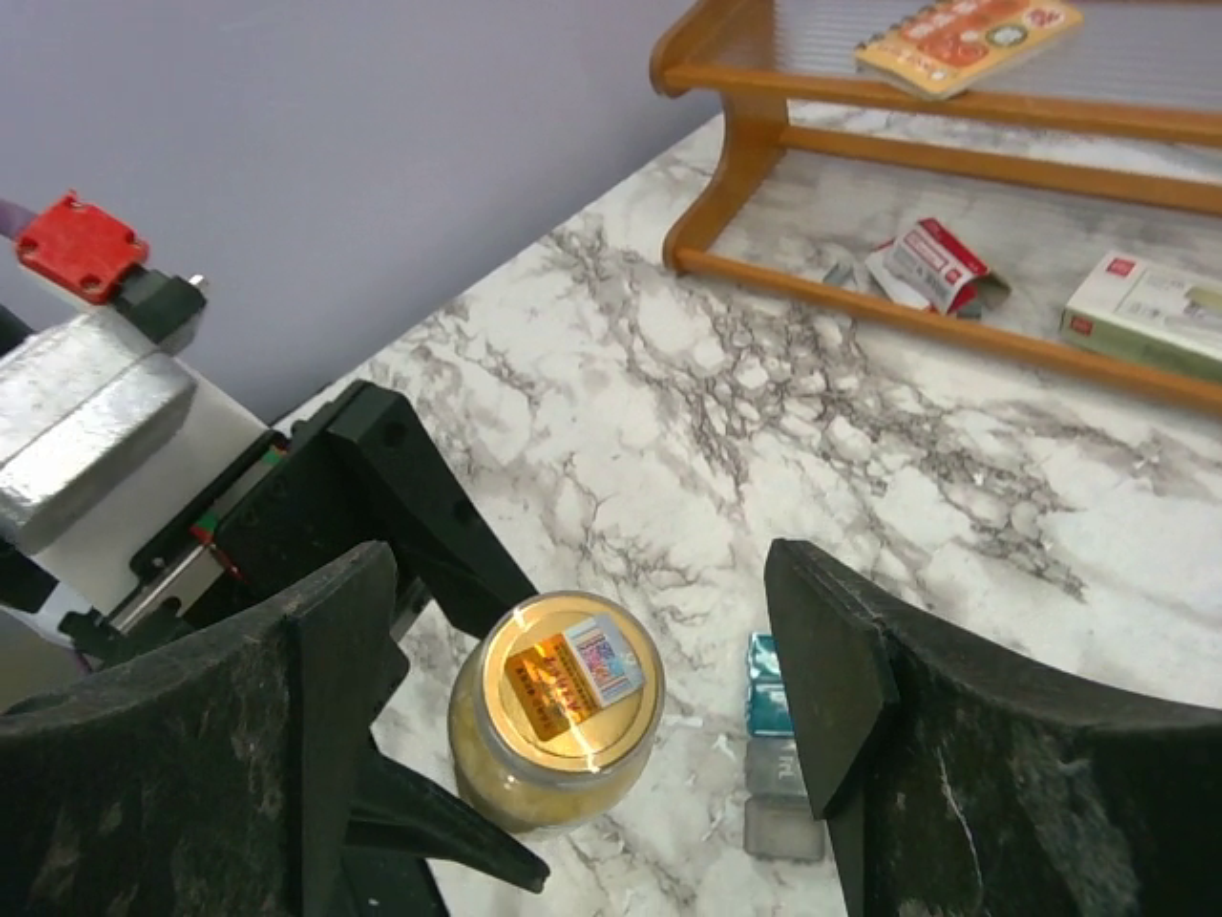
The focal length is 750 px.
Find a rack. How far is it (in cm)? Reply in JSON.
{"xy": [1138, 71], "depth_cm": 39.5}
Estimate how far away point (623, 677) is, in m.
0.155
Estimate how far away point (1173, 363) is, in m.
0.432
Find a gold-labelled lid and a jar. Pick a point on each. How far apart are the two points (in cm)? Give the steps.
Gold-labelled lid: pixel (596, 736), depth ~ 14.9 cm
Jar: pixel (558, 696), depth ~ 15.1 cm
Gap in the image plane ~ 1.1 cm
Depth gap = 15.1 - 14.9 = 0.2 cm
Distance = sqrt(gap in the image plane**2 + depth gap**2) = sqrt(1.1**2 + 0.2**2) = 1.1 cm
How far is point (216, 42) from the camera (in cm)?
53.3
